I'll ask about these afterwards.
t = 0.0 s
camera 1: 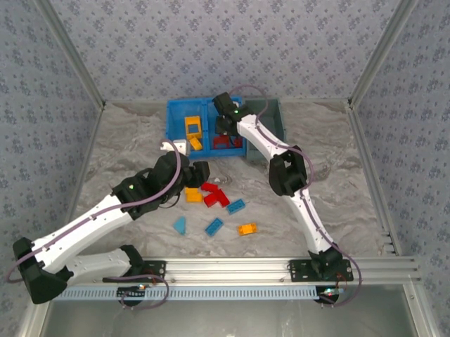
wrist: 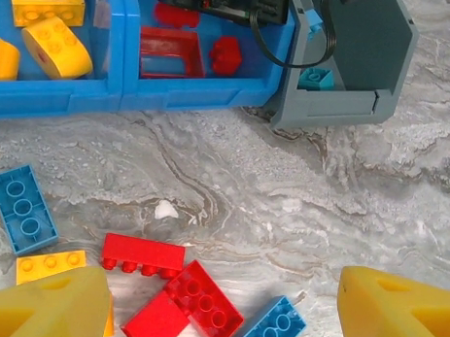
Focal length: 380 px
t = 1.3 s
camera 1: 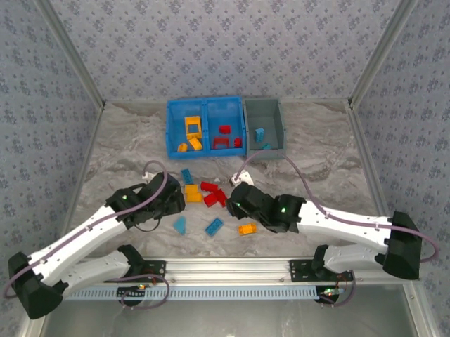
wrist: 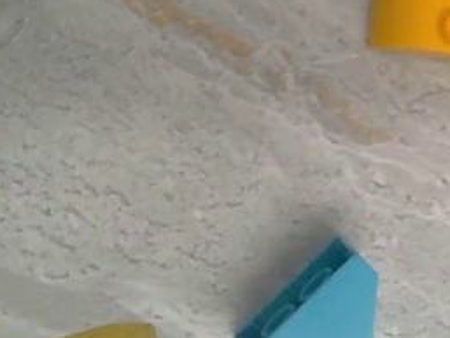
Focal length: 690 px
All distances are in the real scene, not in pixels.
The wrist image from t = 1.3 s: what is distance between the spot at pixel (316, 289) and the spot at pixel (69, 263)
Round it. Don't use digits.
Three inches
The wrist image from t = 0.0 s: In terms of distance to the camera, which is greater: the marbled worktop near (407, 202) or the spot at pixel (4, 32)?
The marbled worktop near (407, 202)
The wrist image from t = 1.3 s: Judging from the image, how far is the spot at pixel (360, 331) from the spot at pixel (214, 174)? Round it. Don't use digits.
Three inches
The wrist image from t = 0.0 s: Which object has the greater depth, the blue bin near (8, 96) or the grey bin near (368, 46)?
The grey bin
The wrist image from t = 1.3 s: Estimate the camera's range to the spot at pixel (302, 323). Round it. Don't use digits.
Eight inches
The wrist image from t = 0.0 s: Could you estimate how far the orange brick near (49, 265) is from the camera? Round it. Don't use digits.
Eleven inches
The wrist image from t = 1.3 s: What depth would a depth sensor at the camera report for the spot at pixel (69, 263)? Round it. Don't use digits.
Nine inches
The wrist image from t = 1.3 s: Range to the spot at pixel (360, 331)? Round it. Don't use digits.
Eight inches
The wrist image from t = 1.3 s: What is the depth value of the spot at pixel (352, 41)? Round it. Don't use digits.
Nine inches
